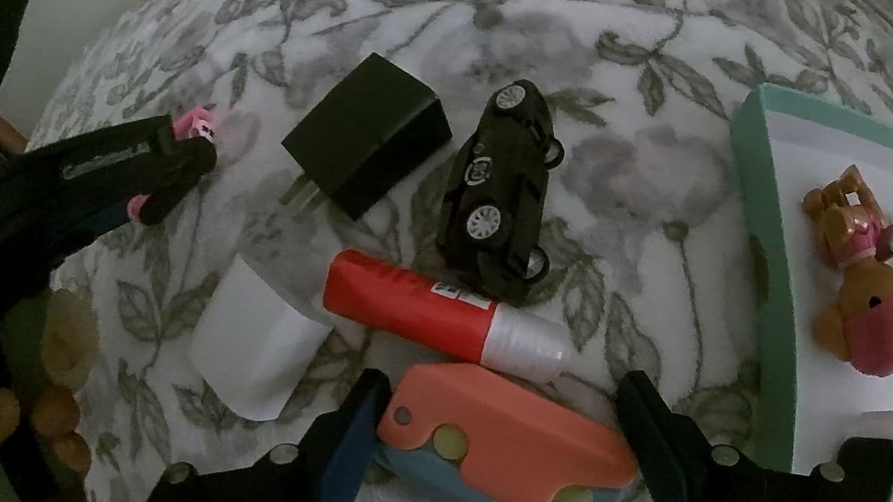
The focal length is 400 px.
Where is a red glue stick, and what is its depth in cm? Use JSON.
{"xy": [441, 315], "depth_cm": 11.1}
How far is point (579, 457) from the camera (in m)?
0.09
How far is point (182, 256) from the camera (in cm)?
14.9
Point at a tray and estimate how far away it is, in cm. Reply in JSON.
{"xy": [767, 228], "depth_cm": 11.1}
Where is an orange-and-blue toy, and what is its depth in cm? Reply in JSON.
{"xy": [502, 460], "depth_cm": 9.4}
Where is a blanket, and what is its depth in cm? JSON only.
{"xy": [557, 6], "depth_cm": 15.7}
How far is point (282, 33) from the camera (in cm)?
18.2
